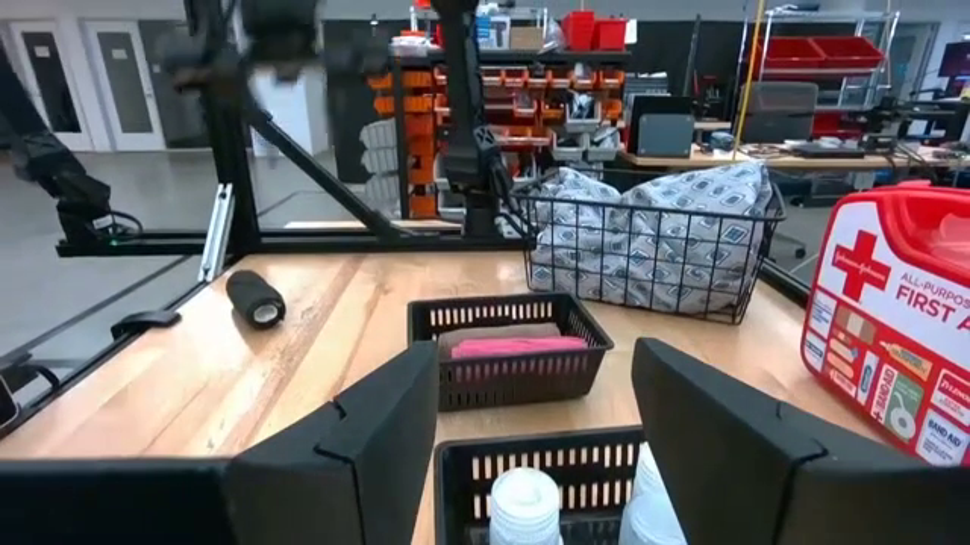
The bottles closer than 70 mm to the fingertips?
no
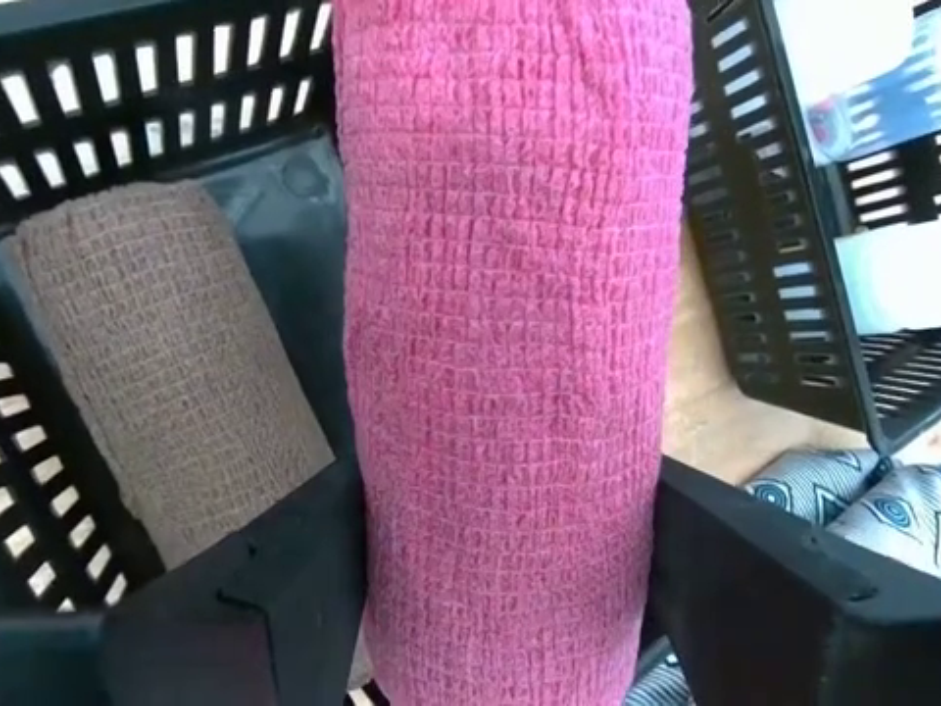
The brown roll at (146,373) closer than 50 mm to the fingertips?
no
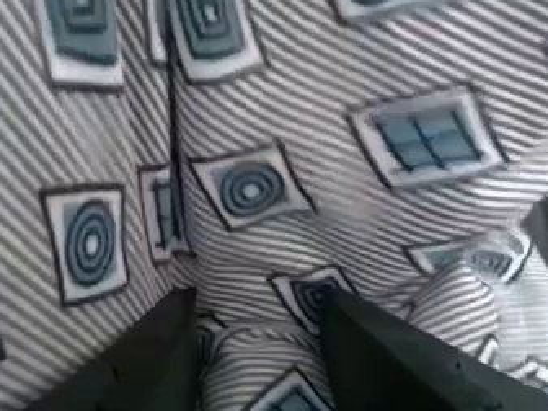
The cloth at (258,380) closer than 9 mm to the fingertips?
no
